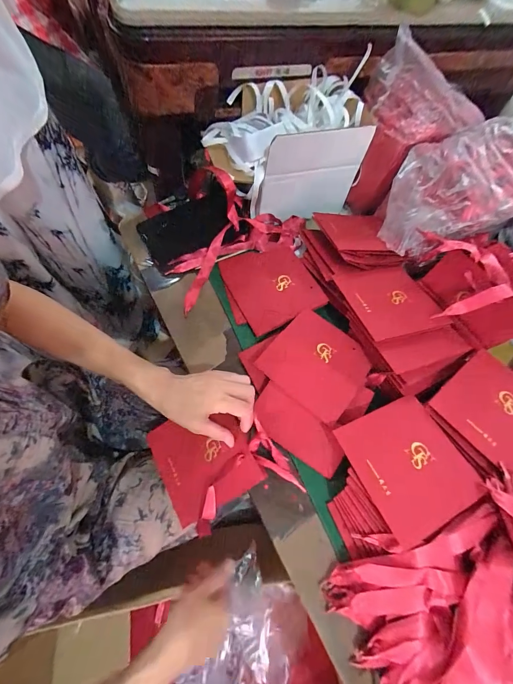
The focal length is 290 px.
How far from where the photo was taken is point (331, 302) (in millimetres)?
496

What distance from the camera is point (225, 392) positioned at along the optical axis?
1.194 ft

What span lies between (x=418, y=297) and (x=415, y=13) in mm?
485

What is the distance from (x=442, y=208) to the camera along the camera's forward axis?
0.450m

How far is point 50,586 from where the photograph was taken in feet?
1.187

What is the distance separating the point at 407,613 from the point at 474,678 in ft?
0.216

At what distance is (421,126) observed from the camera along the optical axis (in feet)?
1.630

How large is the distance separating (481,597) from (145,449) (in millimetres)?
484

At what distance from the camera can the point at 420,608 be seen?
30.7 cm

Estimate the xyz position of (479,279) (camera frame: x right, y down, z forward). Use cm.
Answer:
(32.6, -9.1, 42.8)

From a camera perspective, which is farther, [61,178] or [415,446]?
[61,178]

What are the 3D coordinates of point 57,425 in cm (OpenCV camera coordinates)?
(-20.9, 8.8, 30.9)

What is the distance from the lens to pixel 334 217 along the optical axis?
0.567 metres

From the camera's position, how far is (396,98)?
496 millimetres

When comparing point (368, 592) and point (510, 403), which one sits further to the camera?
point (510, 403)

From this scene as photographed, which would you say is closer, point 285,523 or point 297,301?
point 285,523

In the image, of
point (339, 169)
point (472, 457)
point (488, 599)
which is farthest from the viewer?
point (339, 169)

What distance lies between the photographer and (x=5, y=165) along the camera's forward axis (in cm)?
33.2

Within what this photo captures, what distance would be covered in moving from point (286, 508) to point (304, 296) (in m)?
0.317

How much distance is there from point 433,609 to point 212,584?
0.247 metres

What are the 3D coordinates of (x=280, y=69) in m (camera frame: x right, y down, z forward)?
(0.038, -0.435, 0.469)

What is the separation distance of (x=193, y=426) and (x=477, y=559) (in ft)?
1.168

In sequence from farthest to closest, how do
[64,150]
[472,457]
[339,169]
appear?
[339,169], [64,150], [472,457]
